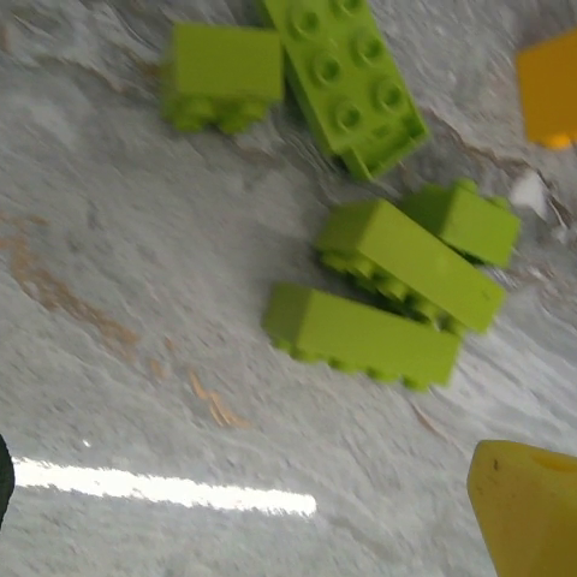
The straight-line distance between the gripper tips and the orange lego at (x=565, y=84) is 0.198 meters.
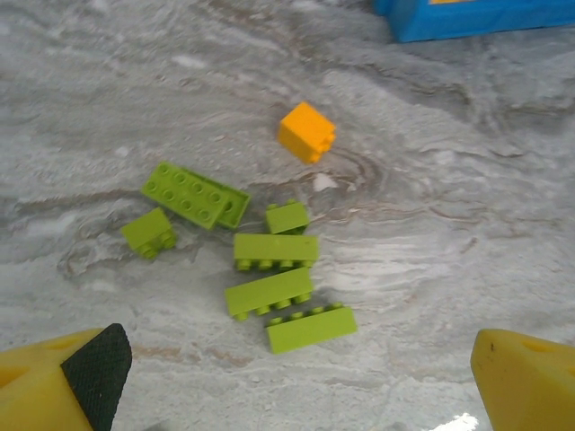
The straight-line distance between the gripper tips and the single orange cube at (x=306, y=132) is 0.237 meters.
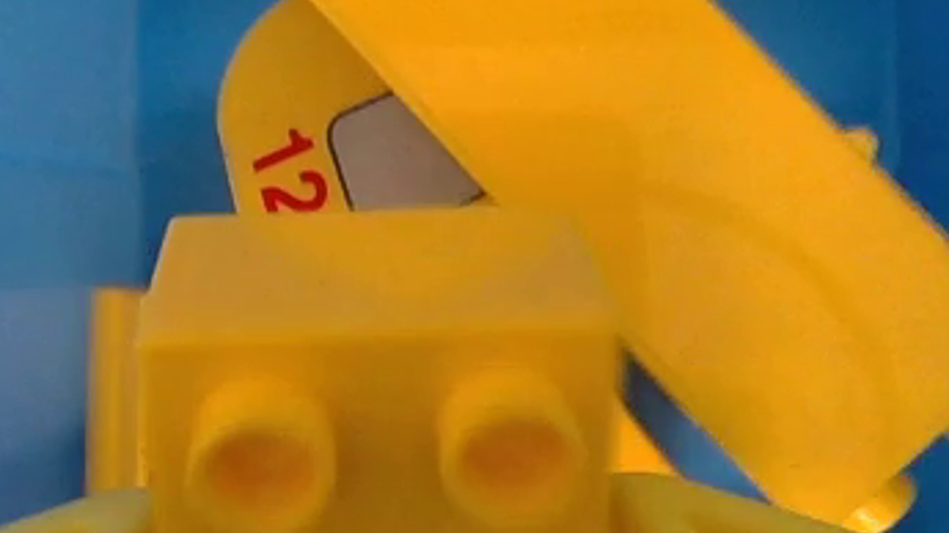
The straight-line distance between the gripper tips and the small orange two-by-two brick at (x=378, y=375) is 0.028 meters.
